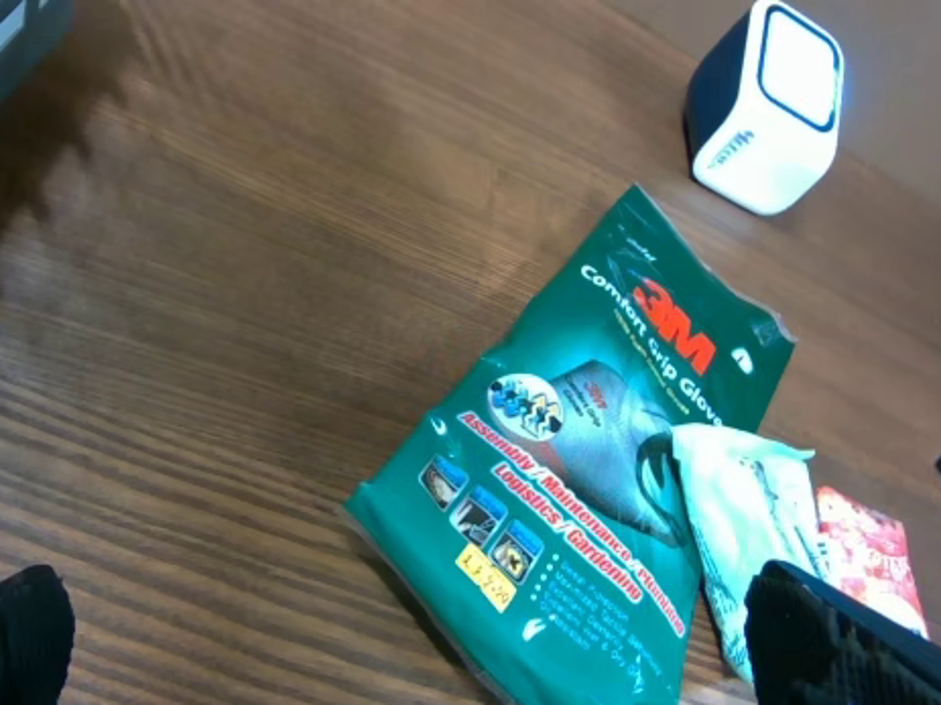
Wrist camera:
lateral correction for the glove pack located at (594, 468): right: 2.8 inches
depth reading for the glove pack located at (594, 468): 10.1 inches
